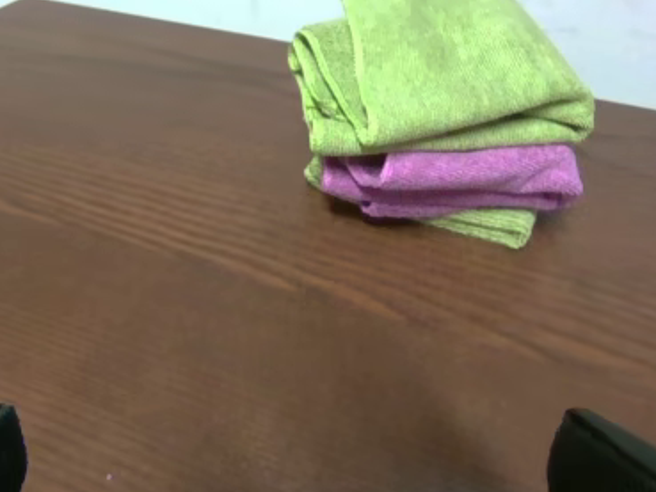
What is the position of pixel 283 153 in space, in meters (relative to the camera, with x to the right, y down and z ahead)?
(-0.035, -0.071, 0.439)

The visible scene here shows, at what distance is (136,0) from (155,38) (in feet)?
0.415

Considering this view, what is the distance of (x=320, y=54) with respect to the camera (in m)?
0.332

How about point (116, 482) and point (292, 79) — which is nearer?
point (116, 482)

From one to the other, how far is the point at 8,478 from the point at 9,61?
1.785ft

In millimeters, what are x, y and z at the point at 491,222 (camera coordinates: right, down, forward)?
(101, -15, 370)

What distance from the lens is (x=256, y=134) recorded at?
0.459 meters

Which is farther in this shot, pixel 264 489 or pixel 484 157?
pixel 484 157

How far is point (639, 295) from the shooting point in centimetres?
35.8

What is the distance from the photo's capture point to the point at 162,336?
29.6 cm

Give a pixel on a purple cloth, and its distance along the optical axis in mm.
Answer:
[464,178], 331 mm

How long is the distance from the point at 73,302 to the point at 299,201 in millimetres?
161

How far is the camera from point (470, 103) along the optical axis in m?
0.315

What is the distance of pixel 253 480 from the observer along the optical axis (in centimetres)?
24.4

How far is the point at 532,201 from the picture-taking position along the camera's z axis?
36.3 centimetres

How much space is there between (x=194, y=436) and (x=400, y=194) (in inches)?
7.04

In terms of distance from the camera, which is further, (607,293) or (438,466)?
(607,293)

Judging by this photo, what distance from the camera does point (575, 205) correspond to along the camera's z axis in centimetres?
42.7
